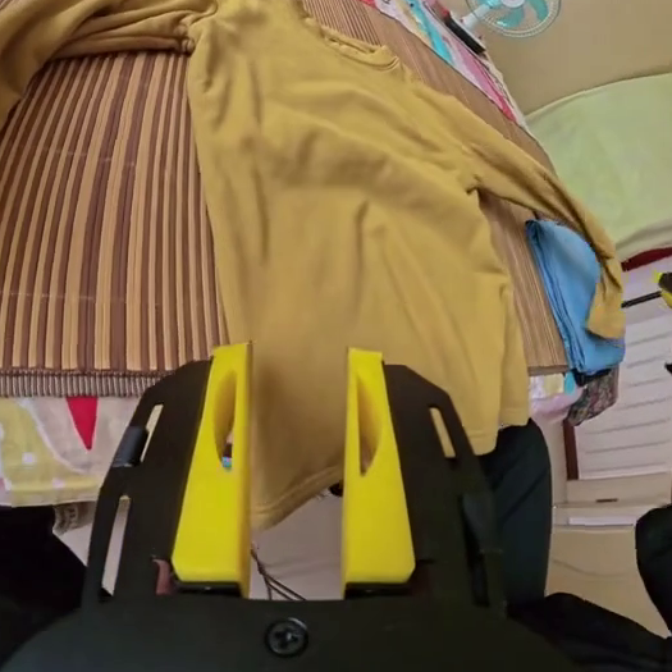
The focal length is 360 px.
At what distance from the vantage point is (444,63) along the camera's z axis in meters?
0.927

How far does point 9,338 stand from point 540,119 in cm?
301.3

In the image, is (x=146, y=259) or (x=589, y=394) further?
(x=589, y=394)

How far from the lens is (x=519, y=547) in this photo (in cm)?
47.7

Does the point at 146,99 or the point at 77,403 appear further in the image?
the point at 146,99

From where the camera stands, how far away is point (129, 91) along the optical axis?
251 millimetres

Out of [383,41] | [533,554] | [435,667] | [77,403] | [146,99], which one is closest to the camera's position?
[435,667]

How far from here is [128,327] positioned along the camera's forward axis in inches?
8.19

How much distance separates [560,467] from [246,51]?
3345 mm

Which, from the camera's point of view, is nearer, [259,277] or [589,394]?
[259,277]

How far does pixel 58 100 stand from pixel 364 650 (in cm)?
37.3

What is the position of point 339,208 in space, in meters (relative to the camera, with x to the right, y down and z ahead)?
(0.005, -0.126, 0.347)

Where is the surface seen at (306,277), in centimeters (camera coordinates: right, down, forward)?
(-2.4, -4.9, 29.9)

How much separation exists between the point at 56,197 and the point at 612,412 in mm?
3308

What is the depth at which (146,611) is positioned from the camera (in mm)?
43

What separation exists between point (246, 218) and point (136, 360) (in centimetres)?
14.3

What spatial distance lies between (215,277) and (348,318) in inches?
4.58

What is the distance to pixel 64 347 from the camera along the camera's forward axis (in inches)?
7.01

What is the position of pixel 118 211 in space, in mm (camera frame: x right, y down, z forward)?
(-154, -91, 222)

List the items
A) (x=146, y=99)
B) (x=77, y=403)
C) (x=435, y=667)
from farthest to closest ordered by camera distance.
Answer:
(x=146, y=99) → (x=77, y=403) → (x=435, y=667)

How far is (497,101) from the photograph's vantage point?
115.8 centimetres

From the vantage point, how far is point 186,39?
28.2 cm

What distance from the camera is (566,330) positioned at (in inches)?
30.50
